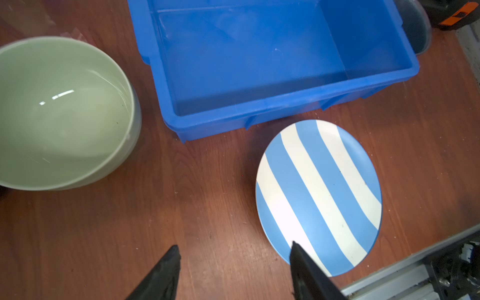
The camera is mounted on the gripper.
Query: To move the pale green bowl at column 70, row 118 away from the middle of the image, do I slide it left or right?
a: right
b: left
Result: b
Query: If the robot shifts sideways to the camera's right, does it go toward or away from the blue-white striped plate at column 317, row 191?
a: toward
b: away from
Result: a
